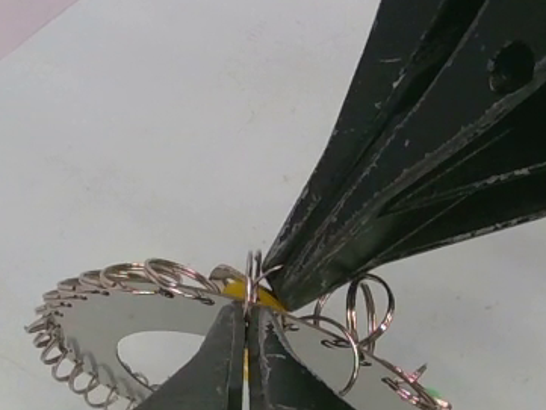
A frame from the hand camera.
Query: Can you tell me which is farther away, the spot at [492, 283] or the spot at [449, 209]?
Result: the spot at [492, 283]
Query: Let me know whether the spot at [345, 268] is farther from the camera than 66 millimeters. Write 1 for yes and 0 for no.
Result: 1
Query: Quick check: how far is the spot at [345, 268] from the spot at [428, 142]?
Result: 44 millimeters
